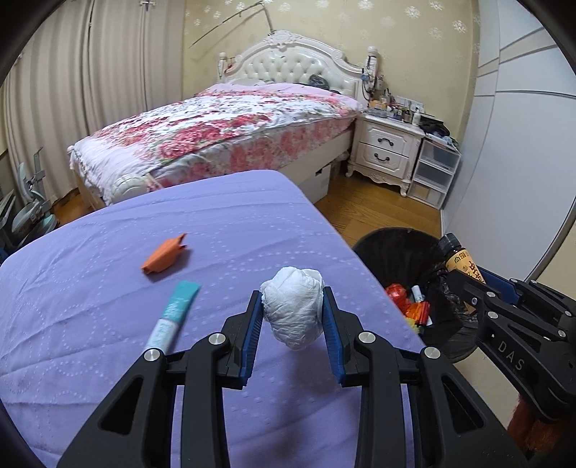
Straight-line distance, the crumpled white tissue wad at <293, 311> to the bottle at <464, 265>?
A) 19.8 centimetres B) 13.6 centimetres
B)
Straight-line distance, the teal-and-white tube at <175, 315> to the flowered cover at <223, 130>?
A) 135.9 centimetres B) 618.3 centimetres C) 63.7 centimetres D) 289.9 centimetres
C)
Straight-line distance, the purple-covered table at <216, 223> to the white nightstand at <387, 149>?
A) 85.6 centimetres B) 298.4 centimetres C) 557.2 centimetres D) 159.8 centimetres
D)
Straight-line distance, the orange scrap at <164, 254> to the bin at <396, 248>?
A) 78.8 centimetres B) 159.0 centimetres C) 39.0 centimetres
C)
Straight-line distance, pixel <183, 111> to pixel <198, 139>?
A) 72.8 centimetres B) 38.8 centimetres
A)
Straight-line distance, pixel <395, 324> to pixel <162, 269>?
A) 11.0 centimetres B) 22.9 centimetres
B)
